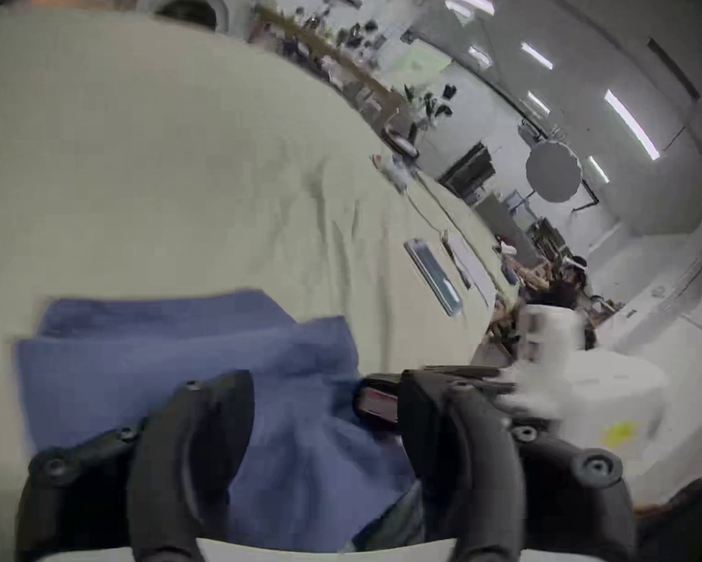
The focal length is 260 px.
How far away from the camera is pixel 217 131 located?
0.864ft

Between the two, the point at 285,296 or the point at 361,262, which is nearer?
the point at 285,296

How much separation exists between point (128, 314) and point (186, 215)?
0.102 metres

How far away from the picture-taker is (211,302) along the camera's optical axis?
17.2cm

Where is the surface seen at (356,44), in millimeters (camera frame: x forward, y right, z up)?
(2938, 208, 3690)

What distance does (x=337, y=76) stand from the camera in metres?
3.403

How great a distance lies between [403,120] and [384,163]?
3.918 metres

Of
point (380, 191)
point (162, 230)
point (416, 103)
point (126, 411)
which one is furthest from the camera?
point (416, 103)

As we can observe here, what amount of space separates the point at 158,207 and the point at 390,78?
5.709 metres

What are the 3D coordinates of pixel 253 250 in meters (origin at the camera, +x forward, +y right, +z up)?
(0.221, -0.088, 0.027)

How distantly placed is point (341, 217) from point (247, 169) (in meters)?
0.144

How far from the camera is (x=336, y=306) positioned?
26.2cm

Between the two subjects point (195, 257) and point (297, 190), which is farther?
point (297, 190)

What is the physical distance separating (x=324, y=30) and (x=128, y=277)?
23.559 ft

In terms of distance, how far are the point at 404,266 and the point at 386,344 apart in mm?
159

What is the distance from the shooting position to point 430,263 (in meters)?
0.468

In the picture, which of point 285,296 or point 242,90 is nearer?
point 285,296

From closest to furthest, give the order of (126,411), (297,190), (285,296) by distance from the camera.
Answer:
(126,411) → (285,296) → (297,190)

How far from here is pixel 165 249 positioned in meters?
0.159

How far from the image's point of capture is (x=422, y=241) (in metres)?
0.499

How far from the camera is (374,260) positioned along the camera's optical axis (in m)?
0.352

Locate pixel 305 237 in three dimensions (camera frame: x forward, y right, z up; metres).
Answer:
(0.281, -0.050, 0.047)

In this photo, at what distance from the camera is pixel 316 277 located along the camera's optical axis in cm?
26.3
